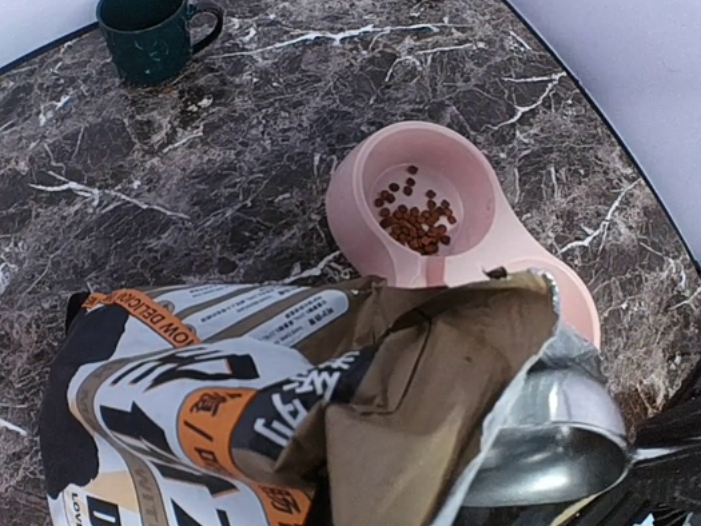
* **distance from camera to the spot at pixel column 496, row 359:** 9.8 cm.
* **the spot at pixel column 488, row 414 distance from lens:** 8.1 cm.
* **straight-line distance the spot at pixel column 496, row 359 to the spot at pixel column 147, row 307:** 16.9 cm.
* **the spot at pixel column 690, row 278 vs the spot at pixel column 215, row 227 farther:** The spot at pixel column 690, row 278.
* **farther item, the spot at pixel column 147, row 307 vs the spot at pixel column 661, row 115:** The spot at pixel column 661, row 115.
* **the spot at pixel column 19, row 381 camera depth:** 31.1 cm.
